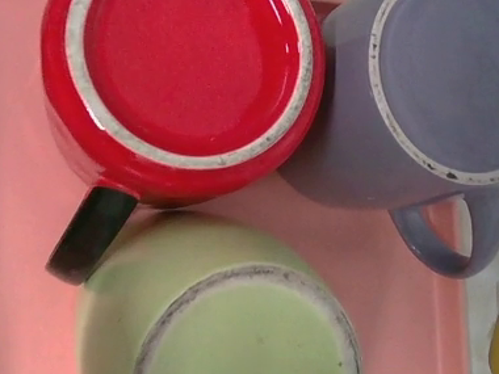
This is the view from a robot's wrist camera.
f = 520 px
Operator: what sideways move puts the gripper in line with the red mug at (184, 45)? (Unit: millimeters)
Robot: 15 mm left
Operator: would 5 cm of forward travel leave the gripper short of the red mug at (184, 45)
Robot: yes
